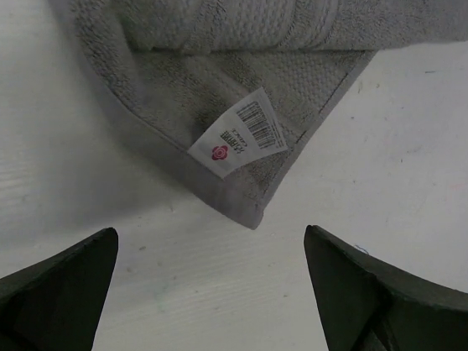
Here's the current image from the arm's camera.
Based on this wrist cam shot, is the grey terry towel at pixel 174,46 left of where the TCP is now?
yes
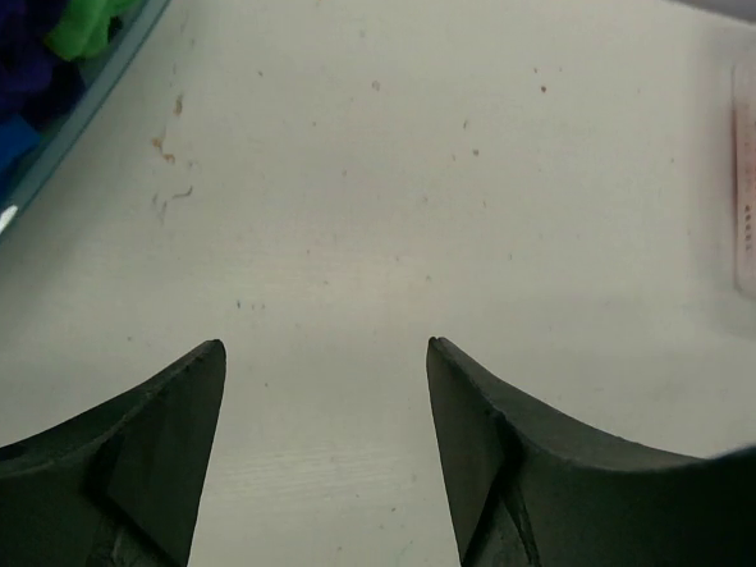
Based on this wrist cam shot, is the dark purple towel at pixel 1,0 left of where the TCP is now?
yes
